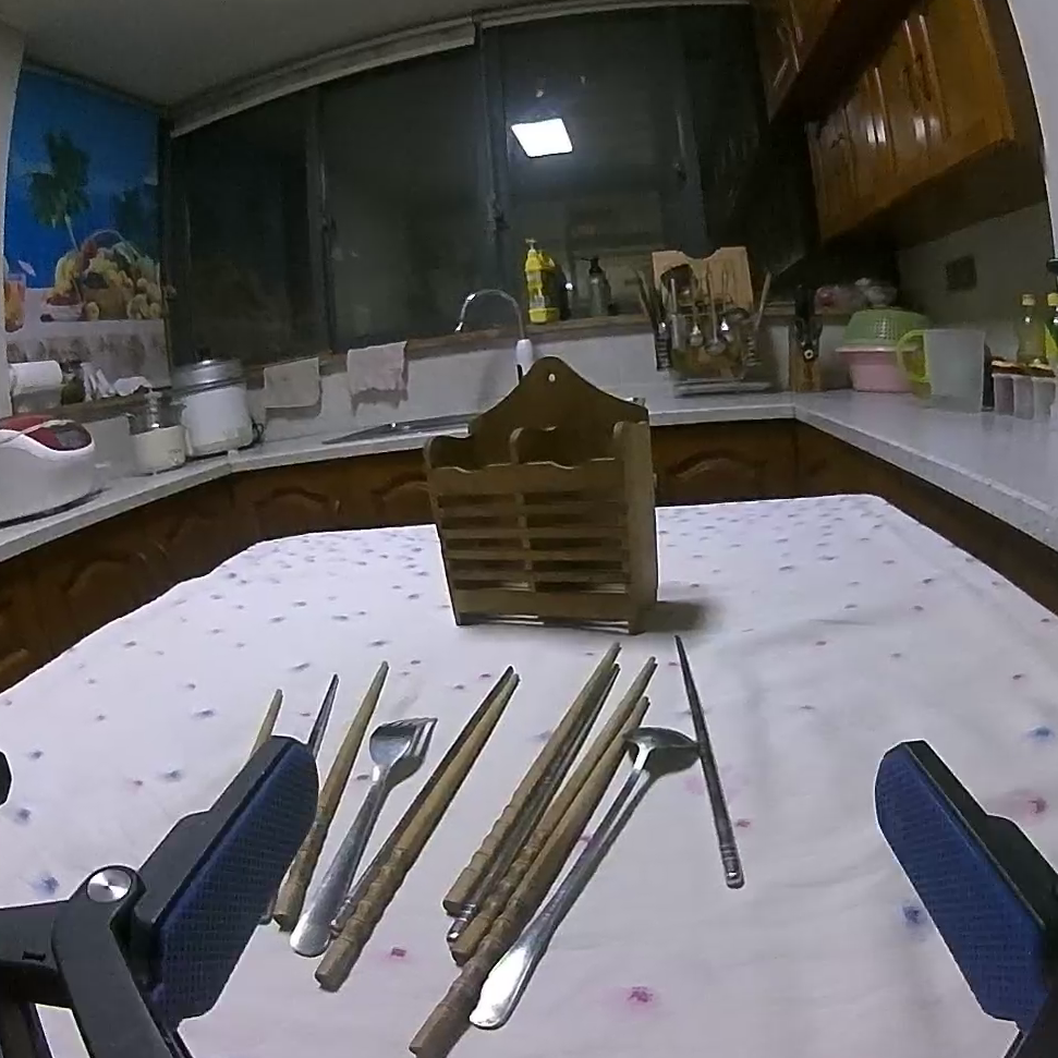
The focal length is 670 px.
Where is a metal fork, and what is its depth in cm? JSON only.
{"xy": [347, 858], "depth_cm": 23.9}
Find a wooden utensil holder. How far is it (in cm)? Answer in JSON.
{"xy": [544, 521], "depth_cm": 44.6}
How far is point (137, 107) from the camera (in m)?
1.719
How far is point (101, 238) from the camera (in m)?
1.694
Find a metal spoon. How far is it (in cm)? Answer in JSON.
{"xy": [588, 862], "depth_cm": 23.3}
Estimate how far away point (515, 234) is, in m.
2.046
